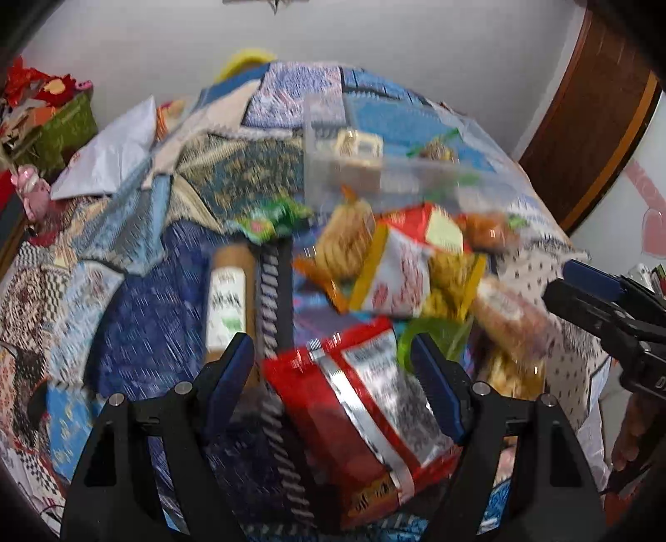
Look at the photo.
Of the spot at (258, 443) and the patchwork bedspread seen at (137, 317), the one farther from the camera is the patchwork bedspread seen at (137, 317).
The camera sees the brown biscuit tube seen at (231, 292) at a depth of 162 mm.
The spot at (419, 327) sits 156 mm from the camera.
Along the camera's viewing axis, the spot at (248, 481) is 109 mm out.
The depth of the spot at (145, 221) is 250 mm.
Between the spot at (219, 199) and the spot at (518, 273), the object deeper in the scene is the spot at (219, 199).
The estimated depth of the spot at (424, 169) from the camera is 205 mm.
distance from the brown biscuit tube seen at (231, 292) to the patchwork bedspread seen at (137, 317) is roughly 111 mm
